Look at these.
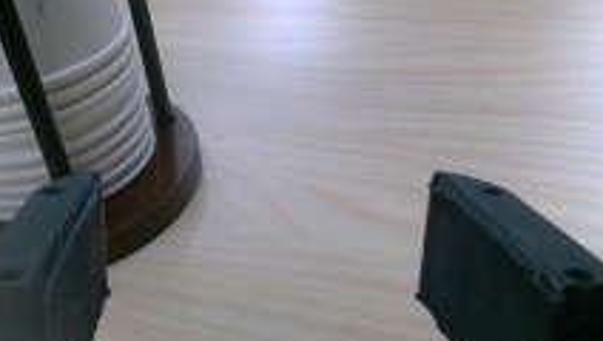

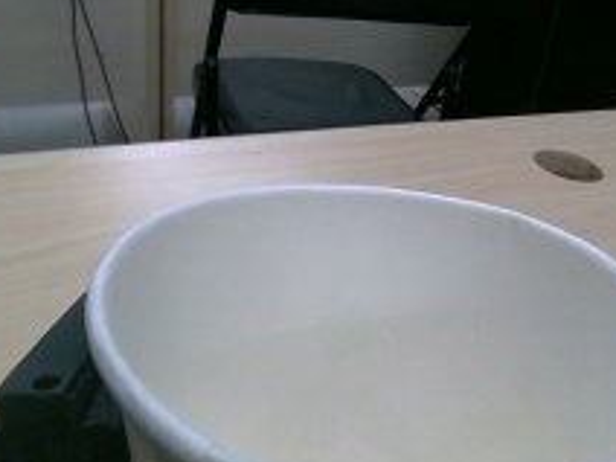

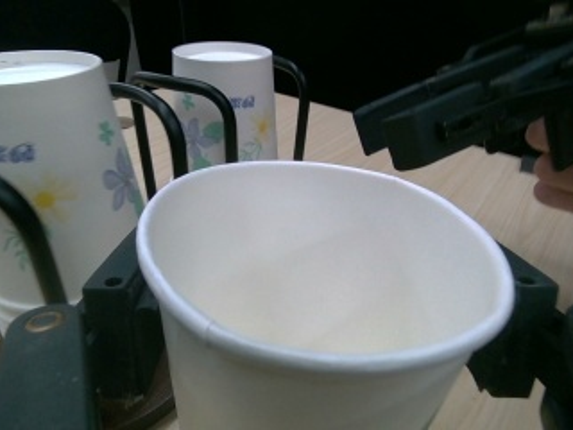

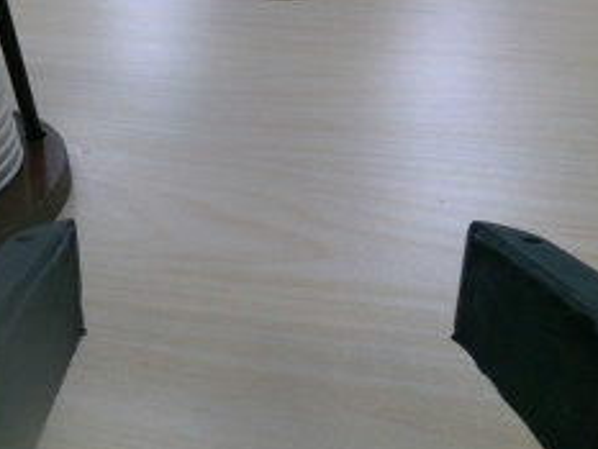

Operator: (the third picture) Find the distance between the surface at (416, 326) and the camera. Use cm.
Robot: 8.6 centimeters.
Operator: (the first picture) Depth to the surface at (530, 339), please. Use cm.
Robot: 7.7 centimeters.
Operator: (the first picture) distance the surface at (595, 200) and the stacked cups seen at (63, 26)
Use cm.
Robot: 16.6 centimeters.
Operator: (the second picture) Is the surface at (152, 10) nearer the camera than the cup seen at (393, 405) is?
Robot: No.
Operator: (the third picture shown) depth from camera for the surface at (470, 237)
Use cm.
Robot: 7.8 centimeters.
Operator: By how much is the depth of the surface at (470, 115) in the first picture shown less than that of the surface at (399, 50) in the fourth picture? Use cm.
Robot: 7.8 centimeters.
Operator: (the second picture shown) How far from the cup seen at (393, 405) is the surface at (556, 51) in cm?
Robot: 154.1 centimeters.
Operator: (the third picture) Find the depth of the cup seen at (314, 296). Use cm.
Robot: 10.4 centimeters.
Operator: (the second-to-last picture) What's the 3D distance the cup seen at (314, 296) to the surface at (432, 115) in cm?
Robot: 9.4 centimeters.
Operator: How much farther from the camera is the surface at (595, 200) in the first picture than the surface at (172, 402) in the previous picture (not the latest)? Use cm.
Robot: 2.7 centimeters.
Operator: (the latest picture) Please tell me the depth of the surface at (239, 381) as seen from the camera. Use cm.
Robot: 14.8 centimeters.
